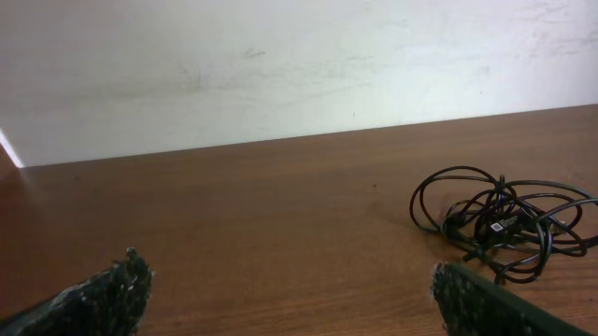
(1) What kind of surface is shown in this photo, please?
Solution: A brown, wood-like tabletop
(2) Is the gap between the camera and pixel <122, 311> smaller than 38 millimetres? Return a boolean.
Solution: False
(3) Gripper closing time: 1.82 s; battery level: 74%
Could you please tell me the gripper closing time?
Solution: The gripper closing time is 1.82 s.
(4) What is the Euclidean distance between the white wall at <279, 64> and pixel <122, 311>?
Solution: About 541 millimetres, straight-line.
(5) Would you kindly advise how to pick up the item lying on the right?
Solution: Gently, gathering the loose loops together
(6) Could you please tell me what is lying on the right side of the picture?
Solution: A tangled black cable
